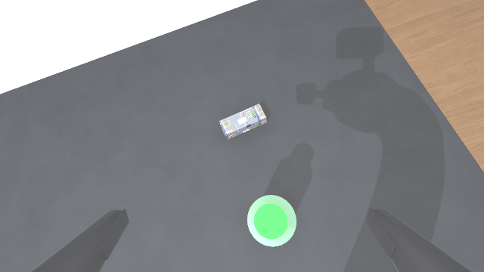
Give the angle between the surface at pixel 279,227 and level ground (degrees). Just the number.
0

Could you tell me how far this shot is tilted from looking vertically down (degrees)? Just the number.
20

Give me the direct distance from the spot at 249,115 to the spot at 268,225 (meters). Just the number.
0.212

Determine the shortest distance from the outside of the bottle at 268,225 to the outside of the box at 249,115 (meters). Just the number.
0.119

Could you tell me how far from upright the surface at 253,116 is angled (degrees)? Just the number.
90

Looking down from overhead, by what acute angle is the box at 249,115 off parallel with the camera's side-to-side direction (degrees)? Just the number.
22

